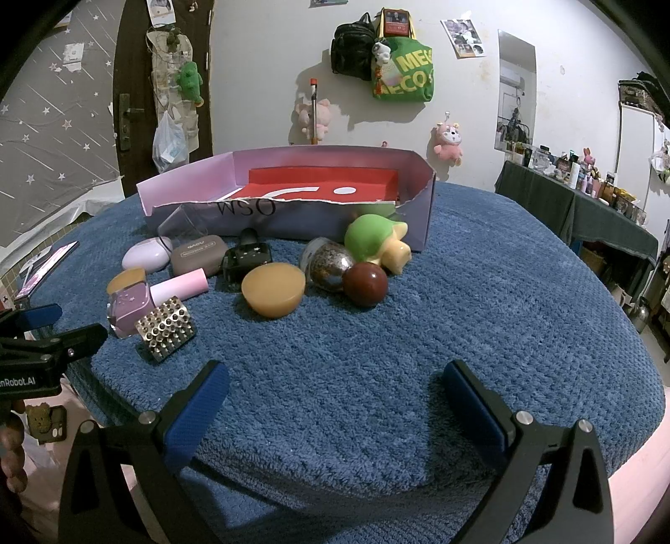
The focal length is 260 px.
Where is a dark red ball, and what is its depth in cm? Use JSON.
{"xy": [364, 285], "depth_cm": 14.4}
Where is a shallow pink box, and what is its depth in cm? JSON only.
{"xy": [421, 218], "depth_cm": 19.0}
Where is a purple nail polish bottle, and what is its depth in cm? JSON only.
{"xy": [134, 304], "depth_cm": 12.7}
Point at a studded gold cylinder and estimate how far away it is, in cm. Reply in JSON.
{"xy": [166, 329], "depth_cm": 11.2}
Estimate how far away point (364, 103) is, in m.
1.142
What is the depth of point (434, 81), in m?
1.000
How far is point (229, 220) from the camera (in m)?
0.218
